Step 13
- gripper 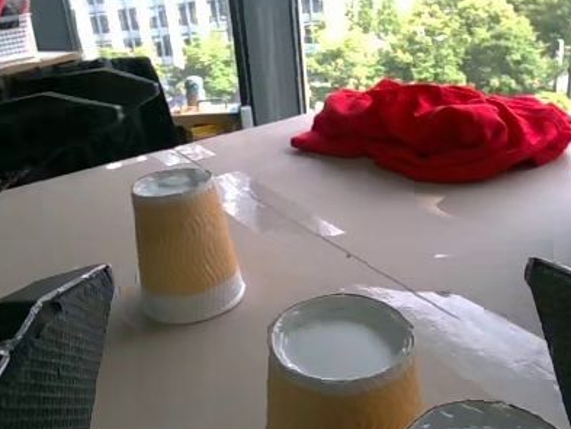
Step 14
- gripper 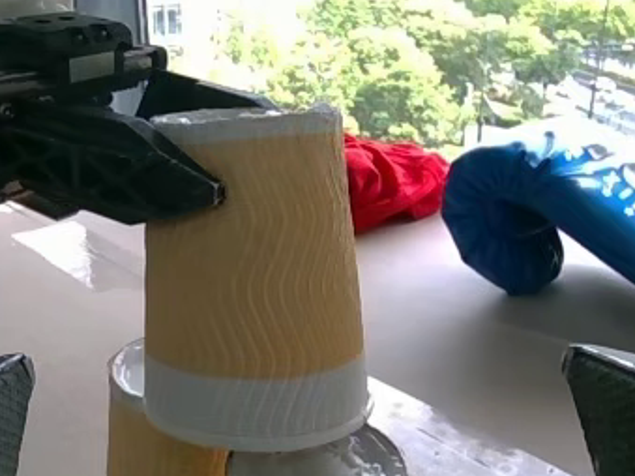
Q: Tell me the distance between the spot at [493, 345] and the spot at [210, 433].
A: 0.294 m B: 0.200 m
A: A
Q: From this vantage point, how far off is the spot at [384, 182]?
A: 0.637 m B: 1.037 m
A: A
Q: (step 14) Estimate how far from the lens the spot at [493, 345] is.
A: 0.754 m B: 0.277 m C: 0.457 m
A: C
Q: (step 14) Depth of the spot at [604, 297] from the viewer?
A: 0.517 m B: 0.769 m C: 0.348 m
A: A
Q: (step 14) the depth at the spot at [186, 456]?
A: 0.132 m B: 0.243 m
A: B
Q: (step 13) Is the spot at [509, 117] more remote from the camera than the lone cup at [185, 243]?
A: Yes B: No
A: A
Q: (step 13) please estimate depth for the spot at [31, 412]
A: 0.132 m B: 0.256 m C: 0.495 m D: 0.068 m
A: D
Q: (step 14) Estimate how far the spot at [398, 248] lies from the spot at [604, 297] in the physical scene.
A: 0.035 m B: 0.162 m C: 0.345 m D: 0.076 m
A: B
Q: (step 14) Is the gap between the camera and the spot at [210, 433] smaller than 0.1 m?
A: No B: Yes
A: A
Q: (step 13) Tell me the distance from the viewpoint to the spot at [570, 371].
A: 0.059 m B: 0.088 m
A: B
